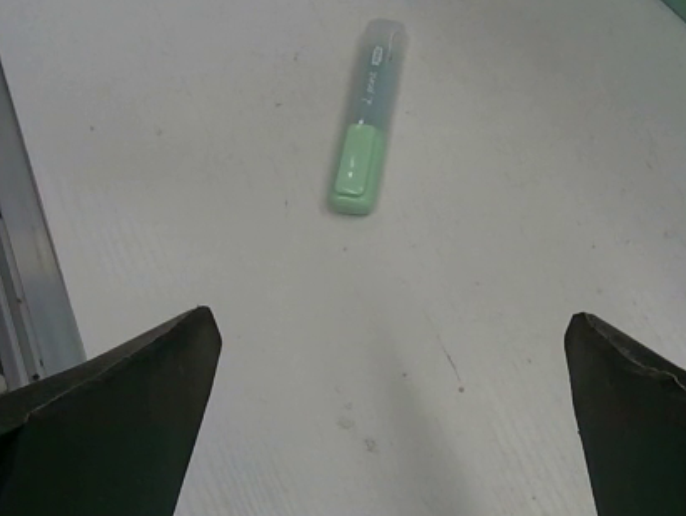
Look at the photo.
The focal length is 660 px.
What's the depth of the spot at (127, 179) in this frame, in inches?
Approximately 14.2 in.
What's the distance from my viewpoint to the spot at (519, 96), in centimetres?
Maybe 35.3 cm.
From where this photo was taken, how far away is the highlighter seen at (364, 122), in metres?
Close to 0.343 m.
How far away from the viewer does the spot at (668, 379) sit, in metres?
The camera is 0.098 m from the spot at (668, 379).
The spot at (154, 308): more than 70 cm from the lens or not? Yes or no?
No.
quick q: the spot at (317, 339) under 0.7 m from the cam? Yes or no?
Yes.
